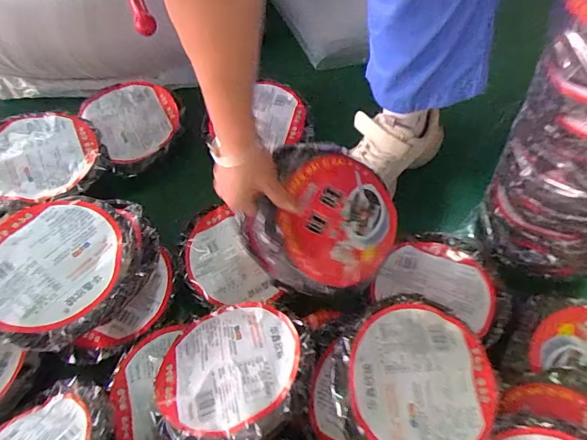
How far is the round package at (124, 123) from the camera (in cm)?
66.9
